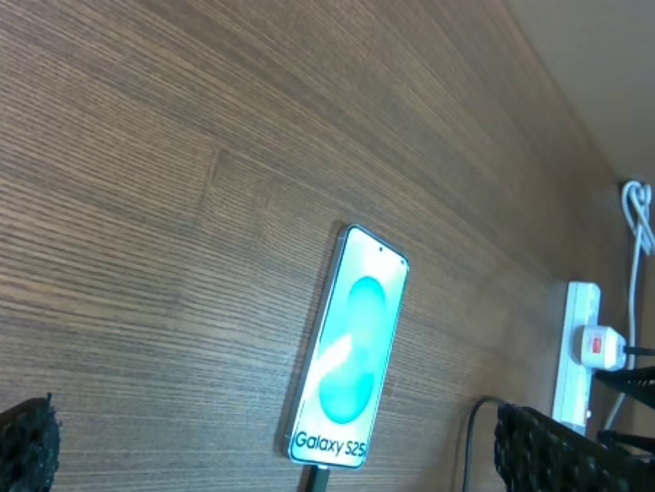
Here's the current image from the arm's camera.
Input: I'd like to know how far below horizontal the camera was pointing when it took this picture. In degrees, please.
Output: 43 degrees.
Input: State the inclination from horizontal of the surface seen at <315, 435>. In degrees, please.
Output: 3 degrees.
